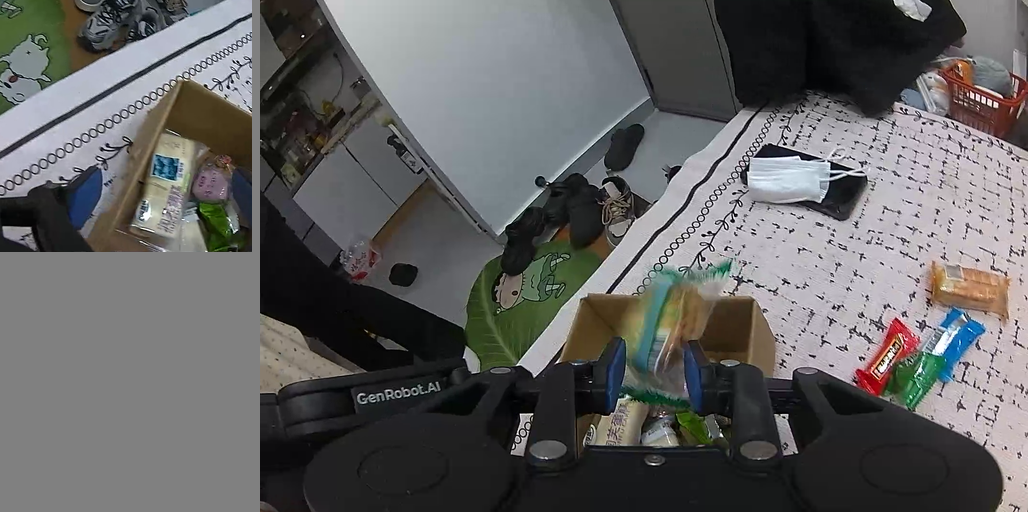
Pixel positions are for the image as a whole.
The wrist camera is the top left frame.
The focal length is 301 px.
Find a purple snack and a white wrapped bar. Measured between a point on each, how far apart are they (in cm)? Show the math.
Purple snack: pixel (209, 181), depth ≈ 29.6 cm
White wrapped bar: pixel (167, 186), depth ≈ 26.4 cm
Gap in the image plane ≈ 4.4 cm
Depth gap = 29.6 - 26.4 = 3.2 cm
Straight-line distance = sqrt(gap in the image plane^2 + depth gap^2) = sqrt(4.4^2 + 3.2^2) = 5.4 cm
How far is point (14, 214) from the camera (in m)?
0.084
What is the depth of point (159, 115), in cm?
25.6
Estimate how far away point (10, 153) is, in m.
0.267
